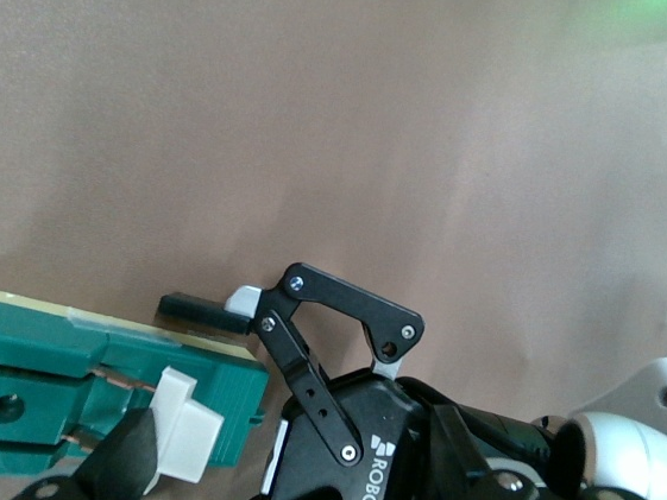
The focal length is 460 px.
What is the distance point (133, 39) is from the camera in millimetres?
175

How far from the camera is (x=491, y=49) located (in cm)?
27.4

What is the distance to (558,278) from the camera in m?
0.341

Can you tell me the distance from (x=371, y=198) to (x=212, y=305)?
0.335ft

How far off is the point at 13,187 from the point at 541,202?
302mm

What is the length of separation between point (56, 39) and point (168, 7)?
44 millimetres

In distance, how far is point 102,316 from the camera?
178mm

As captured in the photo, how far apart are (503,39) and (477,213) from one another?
0.106 metres

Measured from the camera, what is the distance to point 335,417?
0.171m

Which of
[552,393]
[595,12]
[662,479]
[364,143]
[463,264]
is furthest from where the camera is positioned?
[552,393]

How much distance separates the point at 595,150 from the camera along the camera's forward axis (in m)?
0.343

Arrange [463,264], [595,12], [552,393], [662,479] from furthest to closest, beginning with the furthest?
[552,393] → [595,12] → [463,264] → [662,479]

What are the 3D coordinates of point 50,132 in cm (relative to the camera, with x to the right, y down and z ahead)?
(-10.4, -4.3, 16.5)

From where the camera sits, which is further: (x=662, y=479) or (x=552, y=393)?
(x=552, y=393)

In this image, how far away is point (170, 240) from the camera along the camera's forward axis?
0.193 metres

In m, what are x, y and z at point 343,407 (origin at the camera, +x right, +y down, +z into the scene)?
(0.004, 0.060, 0.176)

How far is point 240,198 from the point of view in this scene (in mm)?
206

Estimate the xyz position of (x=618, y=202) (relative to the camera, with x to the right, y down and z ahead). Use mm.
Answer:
(228, -38, 369)

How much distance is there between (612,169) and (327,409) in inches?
12.32

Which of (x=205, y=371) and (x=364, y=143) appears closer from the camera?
(x=205, y=371)

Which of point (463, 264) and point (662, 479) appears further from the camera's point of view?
point (463, 264)

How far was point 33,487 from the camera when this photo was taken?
10.2 cm

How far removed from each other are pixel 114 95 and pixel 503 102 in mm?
222
